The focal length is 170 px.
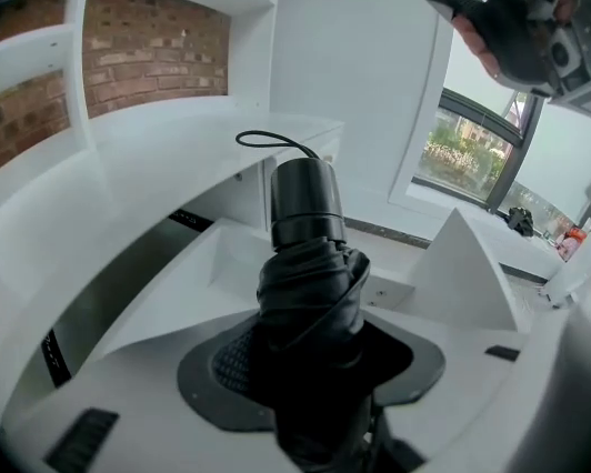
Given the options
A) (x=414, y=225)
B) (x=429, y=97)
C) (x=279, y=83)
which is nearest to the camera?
(x=429, y=97)

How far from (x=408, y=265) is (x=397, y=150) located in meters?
0.83

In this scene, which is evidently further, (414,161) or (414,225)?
(414,225)

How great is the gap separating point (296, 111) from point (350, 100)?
0.32m

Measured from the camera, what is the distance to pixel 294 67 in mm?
658

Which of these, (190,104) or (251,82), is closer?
(190,104)

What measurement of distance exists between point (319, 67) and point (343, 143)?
1.504 feet

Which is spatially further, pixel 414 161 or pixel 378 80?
pixel 414 161

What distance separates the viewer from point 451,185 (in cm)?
106.5

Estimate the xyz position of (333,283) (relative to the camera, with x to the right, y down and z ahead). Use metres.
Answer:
(0.019, 0.024, 0.083)

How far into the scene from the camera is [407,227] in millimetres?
1112

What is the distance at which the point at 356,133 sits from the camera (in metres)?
0.82

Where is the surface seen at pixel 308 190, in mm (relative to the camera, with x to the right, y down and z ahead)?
(7, -26, 93)

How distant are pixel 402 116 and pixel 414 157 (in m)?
0.25

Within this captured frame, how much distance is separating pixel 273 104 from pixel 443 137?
4.150 feet

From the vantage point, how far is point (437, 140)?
35.48 inches

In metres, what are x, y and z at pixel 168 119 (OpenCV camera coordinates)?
(-0.450, -0.393, 0.424)

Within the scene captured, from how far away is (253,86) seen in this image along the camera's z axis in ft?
1.89

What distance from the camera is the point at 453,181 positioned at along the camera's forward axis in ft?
3.40

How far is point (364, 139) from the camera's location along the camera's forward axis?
32.31 inches

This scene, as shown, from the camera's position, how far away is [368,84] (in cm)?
61.7

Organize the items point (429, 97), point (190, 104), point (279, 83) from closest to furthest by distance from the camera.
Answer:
point (190, 104) < point (429, 97) < point (279, 83)

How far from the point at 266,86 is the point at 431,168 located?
53.04 inches
